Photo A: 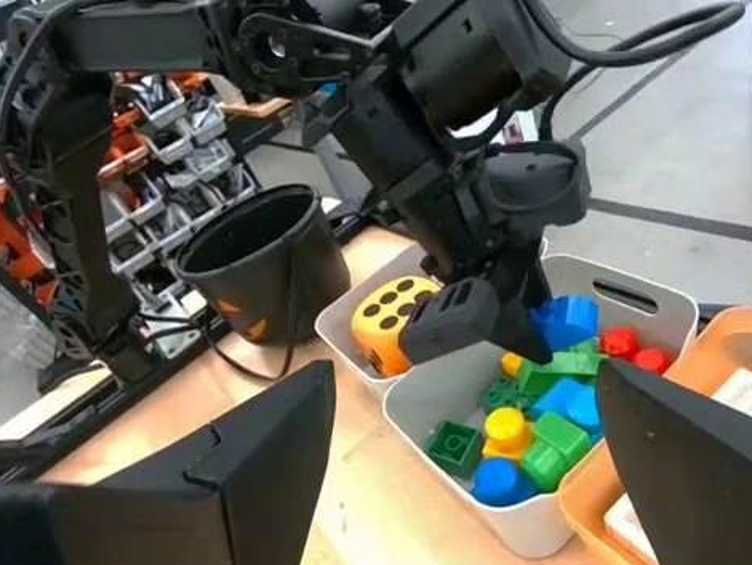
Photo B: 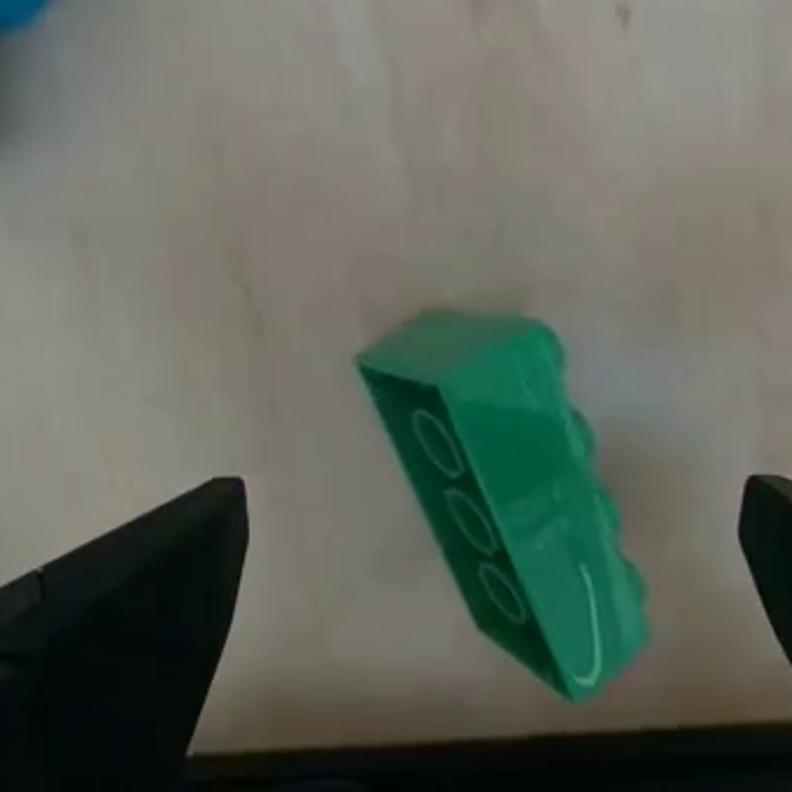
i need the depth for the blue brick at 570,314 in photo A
13.5 in.

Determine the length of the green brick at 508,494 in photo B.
2.7 in.

